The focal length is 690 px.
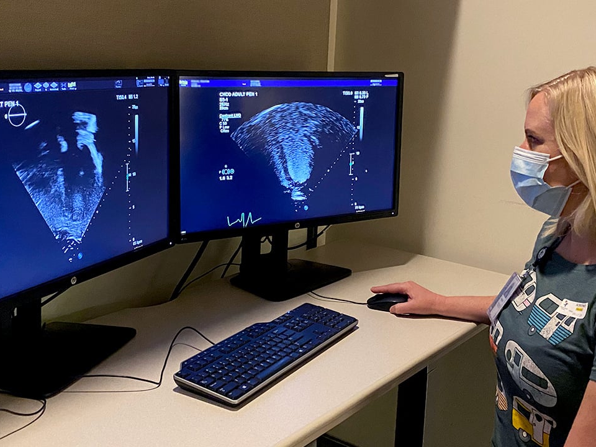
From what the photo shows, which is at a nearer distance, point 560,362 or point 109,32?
point 560,362

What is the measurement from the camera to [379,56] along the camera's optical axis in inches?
85.5

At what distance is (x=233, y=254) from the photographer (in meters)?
1.98

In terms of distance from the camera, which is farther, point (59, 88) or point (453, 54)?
point (453, 54)

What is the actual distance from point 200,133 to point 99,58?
269mm

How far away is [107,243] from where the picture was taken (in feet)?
4.46

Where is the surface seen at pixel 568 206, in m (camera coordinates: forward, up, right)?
(1.29, 0.03, 0.51)

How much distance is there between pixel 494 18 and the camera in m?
1.92

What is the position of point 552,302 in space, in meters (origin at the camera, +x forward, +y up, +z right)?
(1.25, -0.14, 0.46)

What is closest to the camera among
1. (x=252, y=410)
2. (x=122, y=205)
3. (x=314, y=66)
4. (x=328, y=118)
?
(x=252, y=410)

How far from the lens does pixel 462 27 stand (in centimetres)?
198

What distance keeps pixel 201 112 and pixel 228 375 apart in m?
0.62

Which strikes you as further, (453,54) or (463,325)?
(453,54)

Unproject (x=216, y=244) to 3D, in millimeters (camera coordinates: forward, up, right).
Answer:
(1920, -58, -224)

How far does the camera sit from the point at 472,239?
6.78 feet

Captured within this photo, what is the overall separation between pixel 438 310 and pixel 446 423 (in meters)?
0.73

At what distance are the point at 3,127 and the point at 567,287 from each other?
0.99 m

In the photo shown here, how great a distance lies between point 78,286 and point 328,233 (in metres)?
1.03

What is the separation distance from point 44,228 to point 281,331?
0.51 meters

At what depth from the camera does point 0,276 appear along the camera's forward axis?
1131mm

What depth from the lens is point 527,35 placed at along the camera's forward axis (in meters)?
1.87

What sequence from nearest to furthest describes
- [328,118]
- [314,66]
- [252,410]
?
1. [252,410]
2. [328,118]
3. [314,66]

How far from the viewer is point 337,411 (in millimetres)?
1172
